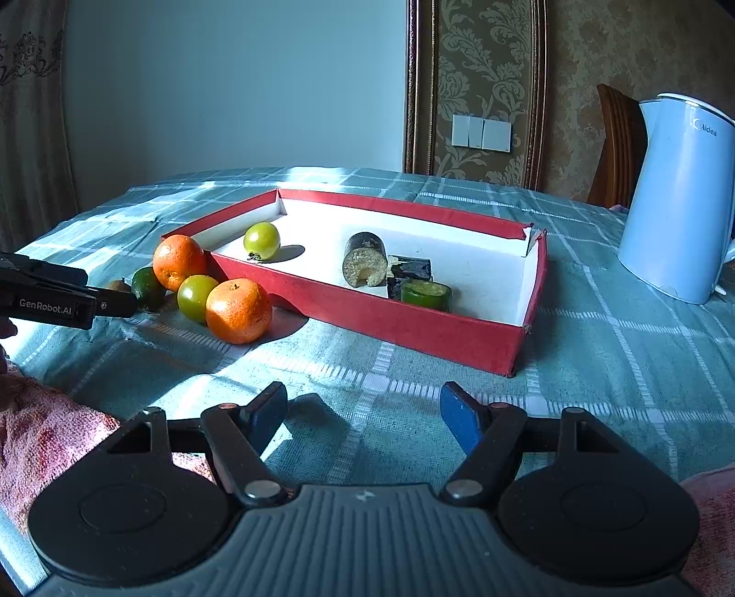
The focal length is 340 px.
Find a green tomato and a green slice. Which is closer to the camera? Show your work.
Green tomato: at (262, 240), depth ≈ 28.8 cm
Green slice: at (425, 294), depth ≈ 19.6 cm
Compare the depths: 19.6 < 28.8
Answer: green slice
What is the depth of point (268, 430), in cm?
10.8
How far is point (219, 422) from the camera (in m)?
0.081
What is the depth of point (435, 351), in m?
0.197
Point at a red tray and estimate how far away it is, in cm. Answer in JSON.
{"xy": [414, 329], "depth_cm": 19.3}
